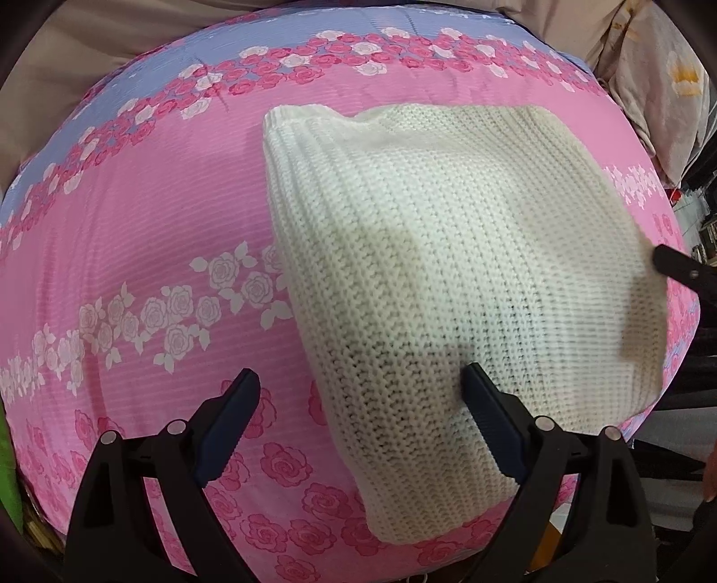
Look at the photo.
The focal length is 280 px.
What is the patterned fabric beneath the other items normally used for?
It appears to be a sheet, which is normally used to cover a bed or mattress.
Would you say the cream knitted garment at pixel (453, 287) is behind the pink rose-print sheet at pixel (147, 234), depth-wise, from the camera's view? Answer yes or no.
no
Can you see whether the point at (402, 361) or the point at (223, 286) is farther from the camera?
point at (223, 286)
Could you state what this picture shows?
The picture shows a cream knitted item spread on a pink floral sheet, with dark gripper fingers above it.
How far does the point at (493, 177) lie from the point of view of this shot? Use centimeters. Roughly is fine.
13
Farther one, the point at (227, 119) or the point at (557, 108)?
point at (557, 108)
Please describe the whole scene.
A cream, chunky-knit item lies on a pink fabric printed with roses, which has a blue area along its far edge. Dark gripper fingers reach in from the bottom of the view, and another dark tip is visible at the right. Pale fabric is bunched in the background.
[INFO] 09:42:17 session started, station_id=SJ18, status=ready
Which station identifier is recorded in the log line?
The recorded station identifier is SJ18.
